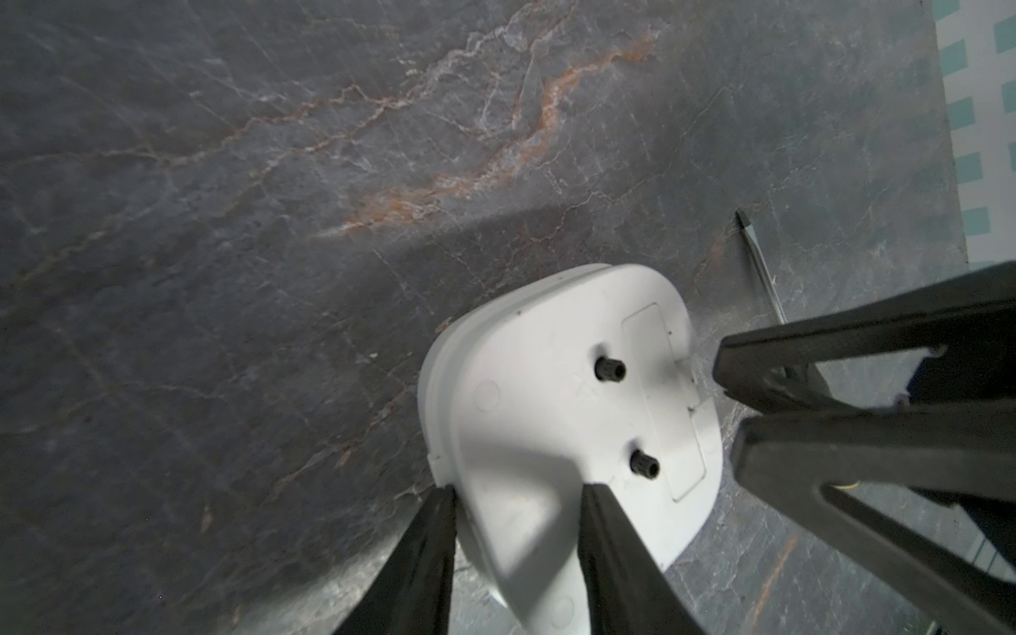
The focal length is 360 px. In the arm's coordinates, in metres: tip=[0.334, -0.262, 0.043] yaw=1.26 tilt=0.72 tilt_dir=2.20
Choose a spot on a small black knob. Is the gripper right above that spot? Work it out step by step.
Small black knob: pixel (608, 369)
Where the gripper would land: (512, 508)
Offset right in the image: about 0.026 m
Offset up in the image: about 0.035 m
Image right, in the arm's axes = (cos(yaw), sin(yaw)) = (cos(1.26), sin(1.26)) = (0.306, 0.952)
Image up, in the arm's axes = (-sin(yaw), cos(yaw)) = (-0.952, 0.306)
Move = offset right * image right + offset up * image up = 0.026 * (0.306, 0.952) + 0.035 * (-0.952, 0.306) = (-0.025, 0.035) m
Target = tip + move = (0.334, -0.262) + (-0.025, 0.035) = (0.309, -0.227) m
Distance to move = sqrt((-0.025)^2 + 0.035^2) = 0.043 m
Lined up (within 0.02 m)? 0.043 >= 0.02, so no
